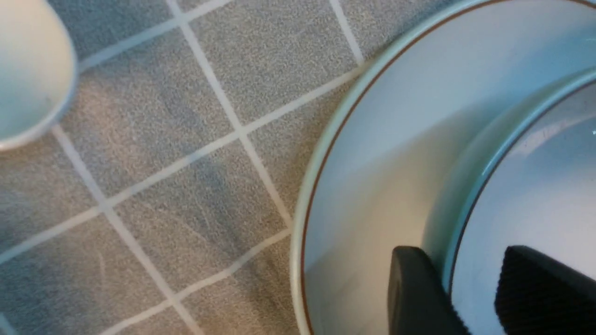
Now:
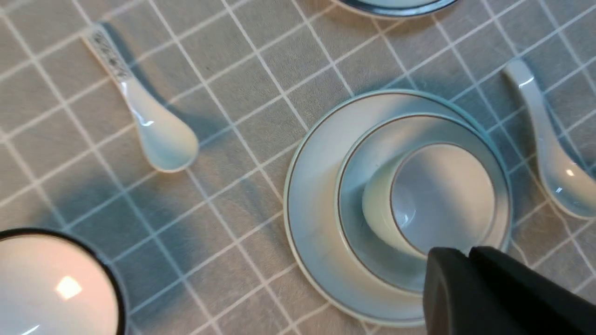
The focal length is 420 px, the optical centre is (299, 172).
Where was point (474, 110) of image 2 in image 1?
out of view
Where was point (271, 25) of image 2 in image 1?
out of view
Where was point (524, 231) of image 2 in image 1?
out of view
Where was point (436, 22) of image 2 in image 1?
out of view
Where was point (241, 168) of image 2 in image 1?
[197, 131]
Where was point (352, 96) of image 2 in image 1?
out of view
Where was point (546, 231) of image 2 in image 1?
out of view
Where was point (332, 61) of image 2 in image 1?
out of view
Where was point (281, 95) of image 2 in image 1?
out of view
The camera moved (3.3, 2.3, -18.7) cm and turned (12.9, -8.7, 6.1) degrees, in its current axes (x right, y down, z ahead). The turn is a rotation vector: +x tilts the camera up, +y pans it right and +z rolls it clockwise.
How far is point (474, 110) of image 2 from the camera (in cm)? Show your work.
In image 1: out of view, so can't triangulate
Depth ≈ 35.7 cm
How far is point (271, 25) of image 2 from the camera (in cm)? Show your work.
In image 1: out of view, so can't triangulate
Depth ≈ 33.2 cm
